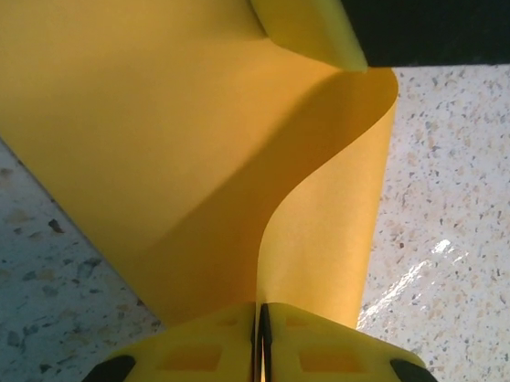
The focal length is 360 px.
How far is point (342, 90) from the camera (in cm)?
10.8
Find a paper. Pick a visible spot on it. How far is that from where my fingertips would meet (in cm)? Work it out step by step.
Where the fingertips would meet: pixel (262, 319), depth ~ 9.3 cm
Paper: pixel (139, 88), depth ~ 8.4 cm
Forward = object depth - fingertip depth = 8.4 - 9.3 = -0.9 cm
Right of the fingertips ~ -2.9 cm
Down from the fingertips ~ -5.8 cm
Distance = sqrt(forward**2 + right**2 + down**2) = sqrt((-0.9)**2 + (-2.9)**2 + (-5.8)**2) = 6.5 cm
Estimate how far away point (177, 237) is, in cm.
9.1
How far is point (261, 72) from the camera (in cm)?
9.7
